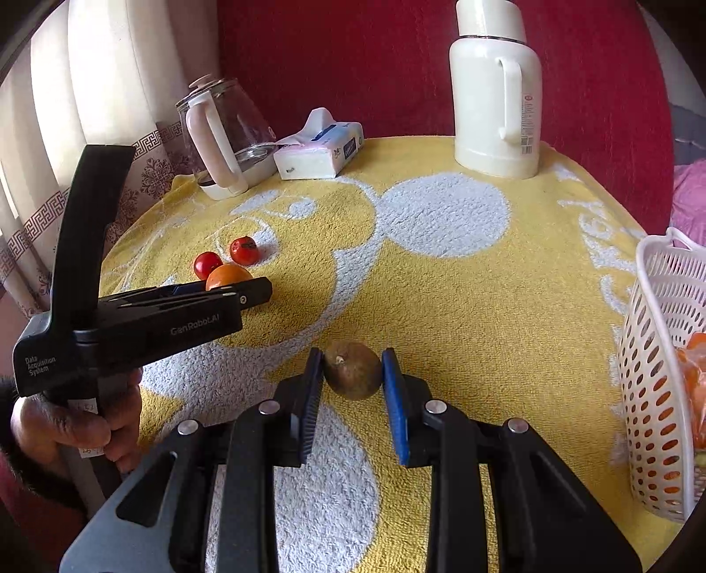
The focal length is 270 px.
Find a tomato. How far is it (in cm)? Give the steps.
Position in the image: (243, 250)
Opposite edges: (237, 238), (250, 265)
Span in the image = √((250 - 237)² + (265 - 238)²) = 30 px
Physical span ≈ 2.7 cm
Distance from the camera = focal length · physical span / span in the image = 270 · 2.7 / 30 = 24.3 cm
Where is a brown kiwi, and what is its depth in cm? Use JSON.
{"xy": [353, 369], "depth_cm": 10.9}
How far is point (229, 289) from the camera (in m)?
0.149
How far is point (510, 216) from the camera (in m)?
0.216
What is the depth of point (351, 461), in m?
0.113
